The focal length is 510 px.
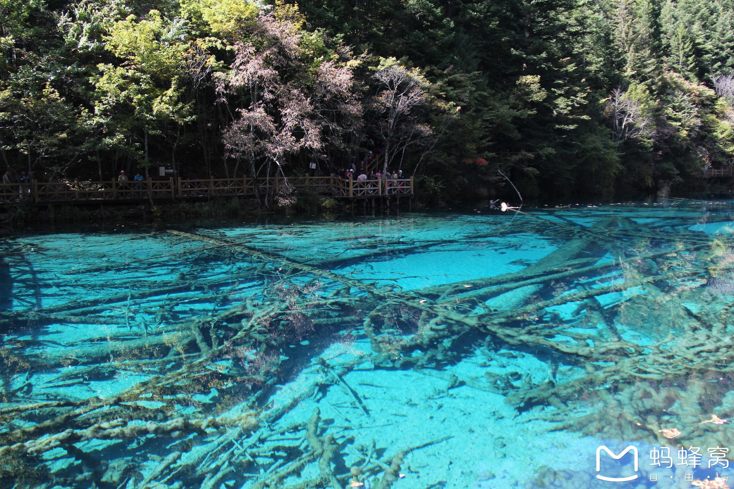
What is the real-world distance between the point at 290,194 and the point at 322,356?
16.2 m

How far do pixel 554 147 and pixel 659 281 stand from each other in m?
23.5

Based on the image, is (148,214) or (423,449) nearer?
(423,449)

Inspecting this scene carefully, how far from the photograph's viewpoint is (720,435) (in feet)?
15.0

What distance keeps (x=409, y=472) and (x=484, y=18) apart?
30.3 metres

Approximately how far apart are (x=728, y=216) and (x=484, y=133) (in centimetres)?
1224

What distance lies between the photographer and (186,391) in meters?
5.51

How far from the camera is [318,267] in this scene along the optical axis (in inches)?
453

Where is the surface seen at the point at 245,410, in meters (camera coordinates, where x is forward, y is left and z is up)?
(5.14, 1.23, -1.69)

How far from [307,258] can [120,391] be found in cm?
720

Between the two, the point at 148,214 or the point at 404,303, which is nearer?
the point at 404,303

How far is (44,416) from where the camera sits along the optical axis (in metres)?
5.03

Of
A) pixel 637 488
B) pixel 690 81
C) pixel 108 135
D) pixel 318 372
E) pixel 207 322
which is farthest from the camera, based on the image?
pixel 690 81

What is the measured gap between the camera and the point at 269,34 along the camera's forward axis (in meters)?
19.4

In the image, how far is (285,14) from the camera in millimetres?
20875

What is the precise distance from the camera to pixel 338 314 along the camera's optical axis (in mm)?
8117

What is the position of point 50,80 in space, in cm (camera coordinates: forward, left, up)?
(1817, 1136, 590)

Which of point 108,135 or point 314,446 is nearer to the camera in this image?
point 314,446

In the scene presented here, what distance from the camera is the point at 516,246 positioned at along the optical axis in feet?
46.2

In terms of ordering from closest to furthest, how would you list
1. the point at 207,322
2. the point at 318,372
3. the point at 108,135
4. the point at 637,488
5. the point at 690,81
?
the point at 637,488, the point at 318,372, the point at 207,322, the point at 108,135, the point at 690,81

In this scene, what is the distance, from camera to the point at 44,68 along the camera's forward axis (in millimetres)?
18094

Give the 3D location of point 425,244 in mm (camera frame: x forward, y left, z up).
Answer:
(14508, -1671, 0)

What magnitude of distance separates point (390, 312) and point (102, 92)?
52.3ft
